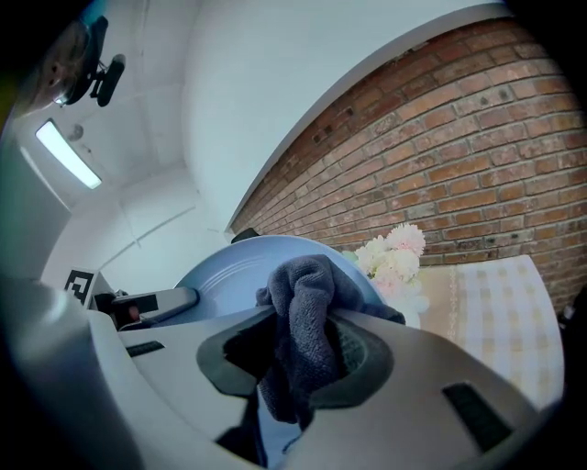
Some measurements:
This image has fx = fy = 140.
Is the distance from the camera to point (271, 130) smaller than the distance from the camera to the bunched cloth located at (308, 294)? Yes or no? no
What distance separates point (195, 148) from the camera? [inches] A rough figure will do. 58 in
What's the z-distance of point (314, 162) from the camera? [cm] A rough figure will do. 67 cm
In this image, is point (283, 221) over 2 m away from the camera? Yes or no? no
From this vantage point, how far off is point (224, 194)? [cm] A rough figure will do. 146 cm
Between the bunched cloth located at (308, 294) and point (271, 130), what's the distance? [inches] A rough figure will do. 29 in
